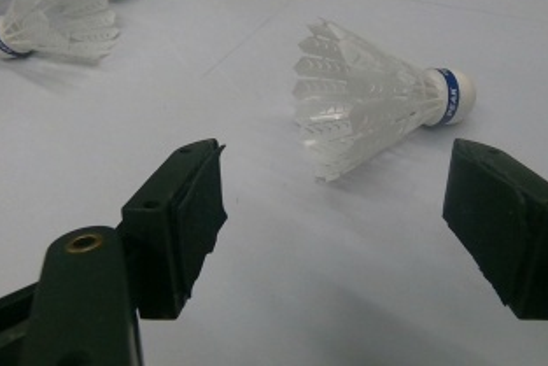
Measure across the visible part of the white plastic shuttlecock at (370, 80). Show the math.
Physical size ~ 4.9 cm
Edge pixels: (347, 30), (398, 139)
Apparent size = sqrt((398 - 347)**2 + (139 - 30)**2) = 120 px
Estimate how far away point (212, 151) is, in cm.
9.4
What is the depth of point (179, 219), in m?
0.071
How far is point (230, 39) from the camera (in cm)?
25.2
